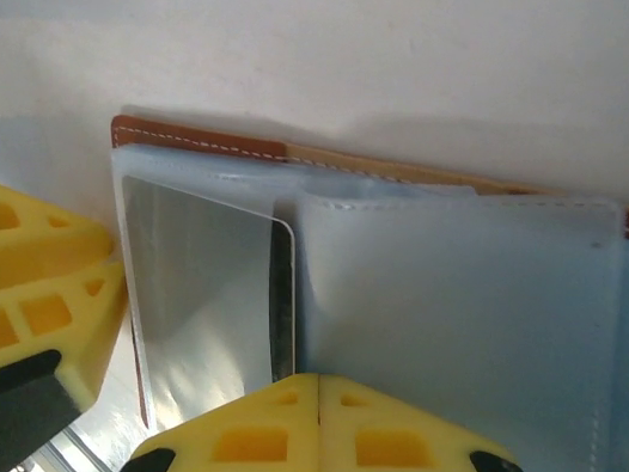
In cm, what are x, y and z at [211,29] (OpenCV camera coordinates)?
(-2.2, -4.4, 9.9)

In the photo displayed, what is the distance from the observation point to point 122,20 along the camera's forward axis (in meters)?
0.11

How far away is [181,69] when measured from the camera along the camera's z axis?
0.11 meters

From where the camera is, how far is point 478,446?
0.213 feet

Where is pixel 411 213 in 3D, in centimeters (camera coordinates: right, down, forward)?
(1.6, -0.4, 7.7)

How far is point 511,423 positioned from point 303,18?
3.18 inches

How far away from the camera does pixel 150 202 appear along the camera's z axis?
0.11 meters

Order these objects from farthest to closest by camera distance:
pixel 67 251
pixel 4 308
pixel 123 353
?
pixel 123 353
pixel 67 251
pixel 4 308

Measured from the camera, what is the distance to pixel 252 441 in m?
0.07

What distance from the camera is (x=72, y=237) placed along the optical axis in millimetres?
131

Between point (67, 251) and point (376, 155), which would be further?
point (67, 251)

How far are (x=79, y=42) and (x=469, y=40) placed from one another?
4.16 inches

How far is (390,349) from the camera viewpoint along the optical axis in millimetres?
86

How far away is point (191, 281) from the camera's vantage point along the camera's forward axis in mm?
111

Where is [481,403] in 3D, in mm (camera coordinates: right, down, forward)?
(29, 29, 81)

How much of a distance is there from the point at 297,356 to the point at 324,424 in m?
0.03

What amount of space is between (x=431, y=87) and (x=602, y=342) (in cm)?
4.7

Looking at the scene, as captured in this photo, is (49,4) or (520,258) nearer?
(520,258)

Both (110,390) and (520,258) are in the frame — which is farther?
(110,390)

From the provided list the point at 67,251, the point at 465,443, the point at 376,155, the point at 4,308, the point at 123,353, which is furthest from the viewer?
the point at 123,353

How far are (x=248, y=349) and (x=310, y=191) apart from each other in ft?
0.14

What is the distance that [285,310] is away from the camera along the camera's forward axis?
0.10 meters
